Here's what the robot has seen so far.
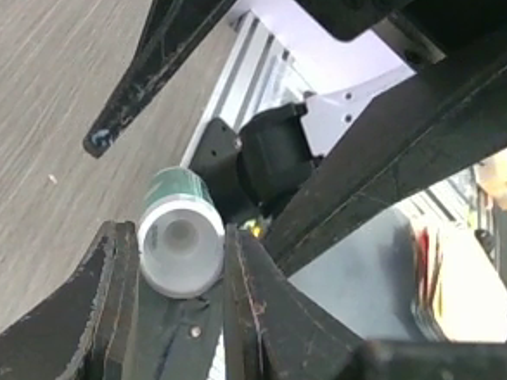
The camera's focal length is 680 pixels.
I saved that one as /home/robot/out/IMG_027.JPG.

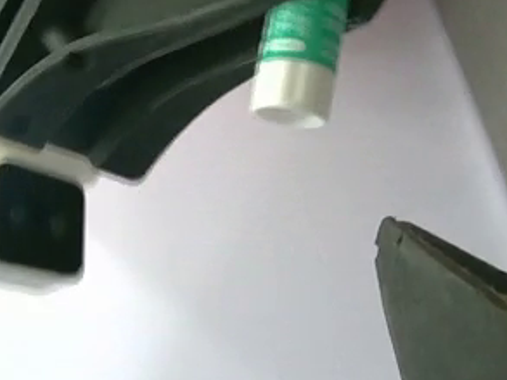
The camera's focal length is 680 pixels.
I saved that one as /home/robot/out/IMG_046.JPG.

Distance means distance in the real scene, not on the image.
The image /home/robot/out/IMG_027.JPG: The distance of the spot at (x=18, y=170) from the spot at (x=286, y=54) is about 47 cm.
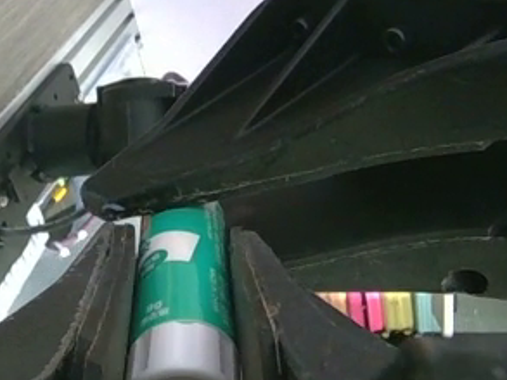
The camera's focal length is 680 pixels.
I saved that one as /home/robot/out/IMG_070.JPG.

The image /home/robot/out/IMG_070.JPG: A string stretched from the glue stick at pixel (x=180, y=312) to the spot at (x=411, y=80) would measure 6 cm.
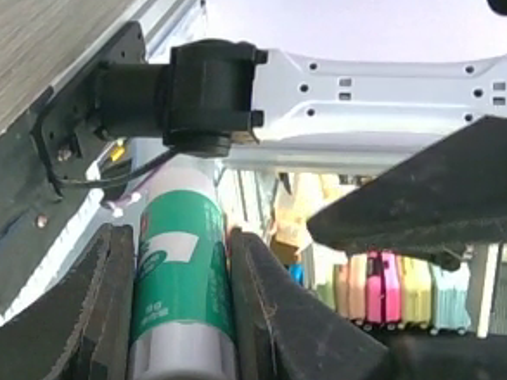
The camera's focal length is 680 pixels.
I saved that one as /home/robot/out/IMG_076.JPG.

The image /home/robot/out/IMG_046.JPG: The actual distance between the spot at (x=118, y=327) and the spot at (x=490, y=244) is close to 44 cm.
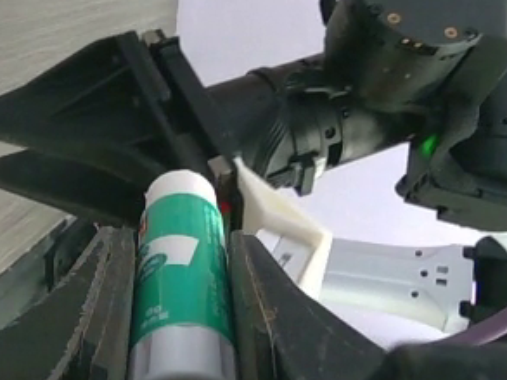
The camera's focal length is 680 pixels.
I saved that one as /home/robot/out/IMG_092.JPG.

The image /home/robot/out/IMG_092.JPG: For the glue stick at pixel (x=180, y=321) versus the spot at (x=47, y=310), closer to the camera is the spot at (x=47, y=310).
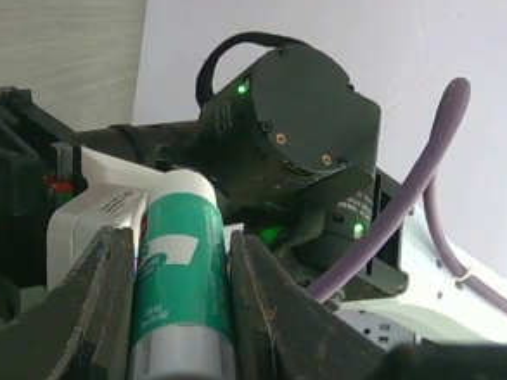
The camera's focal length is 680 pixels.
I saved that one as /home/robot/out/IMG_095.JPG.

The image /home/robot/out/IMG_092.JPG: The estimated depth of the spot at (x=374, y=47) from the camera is 27 cm.
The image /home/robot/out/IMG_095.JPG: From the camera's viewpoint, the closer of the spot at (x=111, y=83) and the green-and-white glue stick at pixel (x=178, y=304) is the green-and-white glue stick at pixel (x=178, y=304).
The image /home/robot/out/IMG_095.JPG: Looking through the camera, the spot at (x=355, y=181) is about 29 cm away.
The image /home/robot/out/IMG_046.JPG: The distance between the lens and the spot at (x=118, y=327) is 80 cm.
